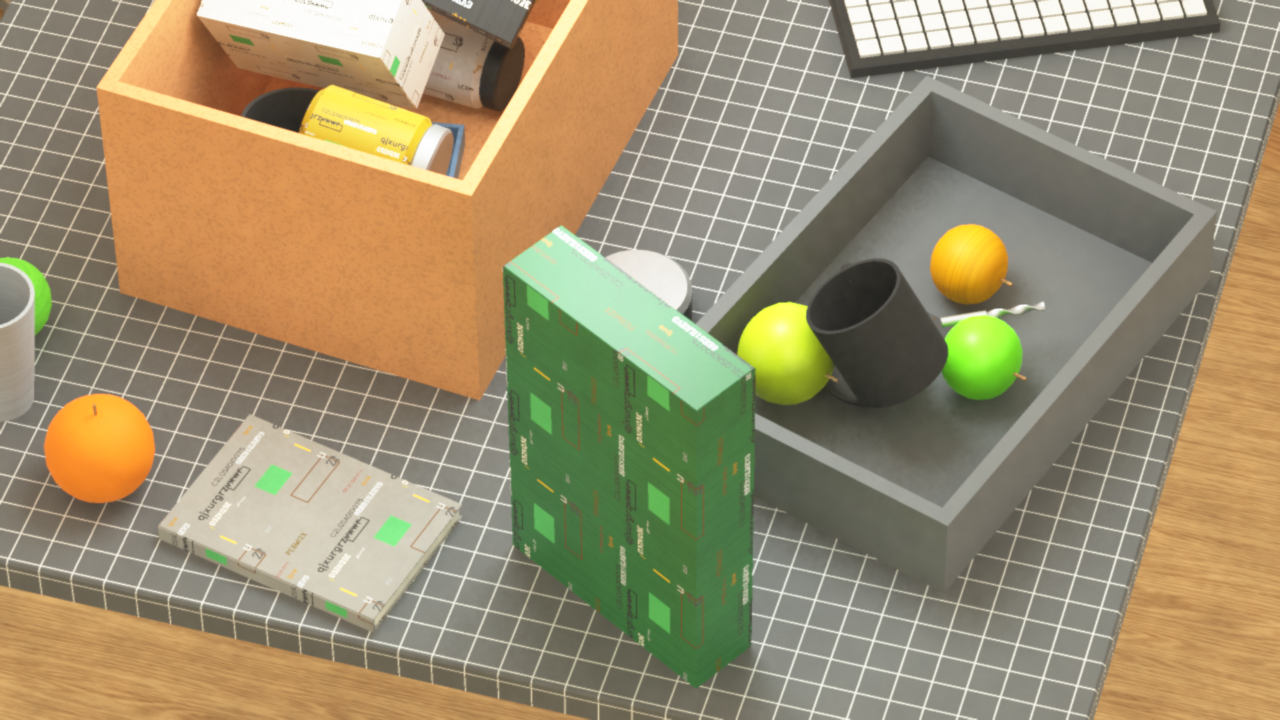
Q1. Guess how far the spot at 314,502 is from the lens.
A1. roughly 12.7ft

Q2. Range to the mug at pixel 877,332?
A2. roughly 12.6ft

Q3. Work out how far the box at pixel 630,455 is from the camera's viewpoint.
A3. roughly 12.0ft

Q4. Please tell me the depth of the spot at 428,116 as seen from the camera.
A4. roughly 13.6ft

